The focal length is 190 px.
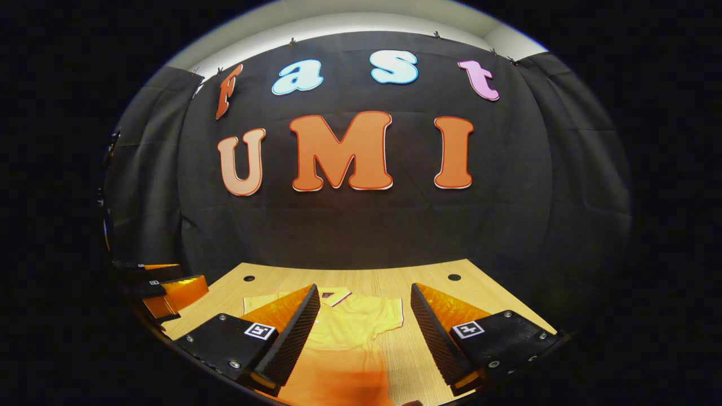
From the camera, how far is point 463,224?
0.622m

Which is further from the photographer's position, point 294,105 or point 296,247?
point 296,247

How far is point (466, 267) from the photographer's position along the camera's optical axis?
58.8 centimetres

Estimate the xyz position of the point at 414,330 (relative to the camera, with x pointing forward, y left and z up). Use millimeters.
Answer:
(323, -125, -333)

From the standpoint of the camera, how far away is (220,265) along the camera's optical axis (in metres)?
0.672

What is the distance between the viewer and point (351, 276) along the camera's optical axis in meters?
0.634

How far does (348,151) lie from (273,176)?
290mm

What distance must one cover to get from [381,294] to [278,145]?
0.667 meters

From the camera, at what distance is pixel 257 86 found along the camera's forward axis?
50.4 centimetres

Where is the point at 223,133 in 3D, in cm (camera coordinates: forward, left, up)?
(54.7, 60.8, 36.5)

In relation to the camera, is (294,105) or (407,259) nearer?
(294,105)

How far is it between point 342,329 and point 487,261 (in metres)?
0.707

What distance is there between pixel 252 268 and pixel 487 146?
1.134 meters

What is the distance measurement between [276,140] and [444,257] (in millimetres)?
828

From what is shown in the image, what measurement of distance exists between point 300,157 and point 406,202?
397 millimetres

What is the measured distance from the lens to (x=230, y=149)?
56.3cm

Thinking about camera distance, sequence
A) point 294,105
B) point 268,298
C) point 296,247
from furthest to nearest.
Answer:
1. point 296,247
2. point 294,105
3. point 268,298

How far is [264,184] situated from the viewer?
597 mm

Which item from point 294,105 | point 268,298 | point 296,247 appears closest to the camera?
point 268,298

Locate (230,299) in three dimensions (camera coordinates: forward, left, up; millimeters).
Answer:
(416, 452, -356)

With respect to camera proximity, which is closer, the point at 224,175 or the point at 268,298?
the point at 268,298

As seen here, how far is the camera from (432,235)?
2.098 ft

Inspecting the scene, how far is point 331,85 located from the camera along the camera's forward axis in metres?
0.511
